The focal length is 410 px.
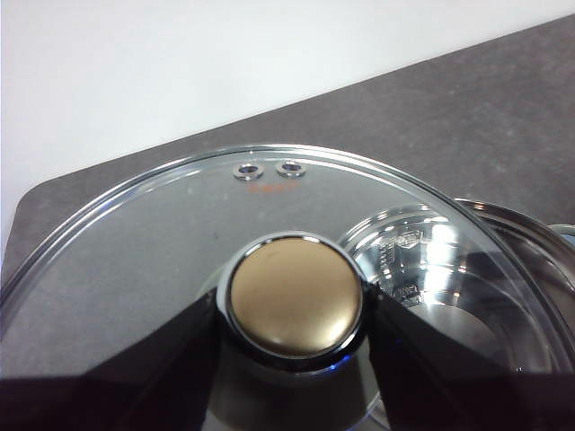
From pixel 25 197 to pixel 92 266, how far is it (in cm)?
75.8

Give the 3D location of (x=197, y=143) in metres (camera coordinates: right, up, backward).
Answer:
(-0.194, 0.146, -0.817)

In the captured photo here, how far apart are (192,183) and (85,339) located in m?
0.082

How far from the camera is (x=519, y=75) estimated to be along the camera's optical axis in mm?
798

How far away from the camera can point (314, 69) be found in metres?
0.814

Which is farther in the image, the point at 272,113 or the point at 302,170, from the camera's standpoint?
the point at 272,113

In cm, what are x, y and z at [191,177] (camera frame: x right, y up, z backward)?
(-5.1, 1.9, -20.1)

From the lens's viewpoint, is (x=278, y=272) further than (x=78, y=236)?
No

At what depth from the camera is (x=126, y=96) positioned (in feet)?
2.413

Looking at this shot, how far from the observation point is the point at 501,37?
2.989ft

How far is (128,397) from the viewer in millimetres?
68

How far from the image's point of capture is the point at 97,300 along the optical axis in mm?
169

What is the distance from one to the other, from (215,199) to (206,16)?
1.968ft

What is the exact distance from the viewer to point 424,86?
0.829 metres

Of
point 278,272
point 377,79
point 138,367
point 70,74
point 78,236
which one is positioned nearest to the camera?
point 138,367

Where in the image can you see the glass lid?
[162,241]

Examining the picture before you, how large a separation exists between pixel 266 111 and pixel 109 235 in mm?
699

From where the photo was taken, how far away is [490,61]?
0.853m
